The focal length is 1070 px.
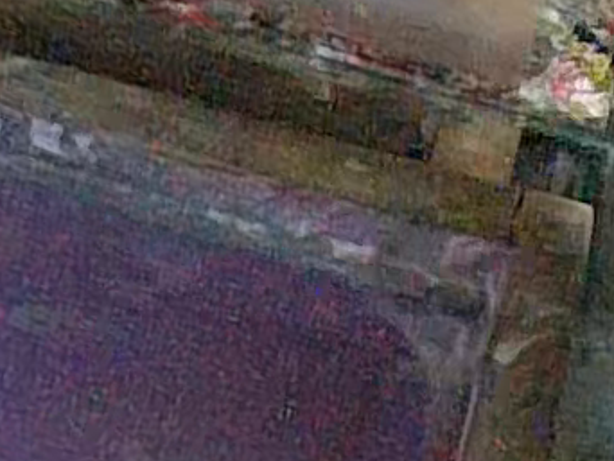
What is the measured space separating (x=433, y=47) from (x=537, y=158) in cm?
7.3

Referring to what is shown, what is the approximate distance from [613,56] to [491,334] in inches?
6.62

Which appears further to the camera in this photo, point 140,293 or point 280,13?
point 280,13

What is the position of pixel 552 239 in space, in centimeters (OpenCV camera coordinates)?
(9.8, 0.4, 42.1)

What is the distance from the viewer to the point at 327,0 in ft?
1.676

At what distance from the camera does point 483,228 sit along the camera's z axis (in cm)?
42.1

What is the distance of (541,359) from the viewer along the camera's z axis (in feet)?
1.390

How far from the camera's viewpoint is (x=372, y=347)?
0.434m

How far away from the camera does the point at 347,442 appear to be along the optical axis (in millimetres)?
421

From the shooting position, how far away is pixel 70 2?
53.7 centimetres

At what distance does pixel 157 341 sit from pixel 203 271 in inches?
1.31

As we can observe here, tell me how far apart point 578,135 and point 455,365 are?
13.3 cm

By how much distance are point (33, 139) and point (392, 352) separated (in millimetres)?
172

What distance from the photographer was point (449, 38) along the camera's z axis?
50.6 centimetres

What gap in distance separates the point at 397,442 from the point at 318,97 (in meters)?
0.171

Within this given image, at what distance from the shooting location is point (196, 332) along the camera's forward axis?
439 millimetres

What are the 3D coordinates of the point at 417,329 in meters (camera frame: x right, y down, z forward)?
(0.045, 0.039, 0.433)

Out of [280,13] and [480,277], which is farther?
[280,13]

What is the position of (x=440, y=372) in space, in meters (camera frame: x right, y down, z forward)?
(0.053, 0.056, 0.429)

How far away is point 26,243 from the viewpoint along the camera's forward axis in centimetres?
44.9
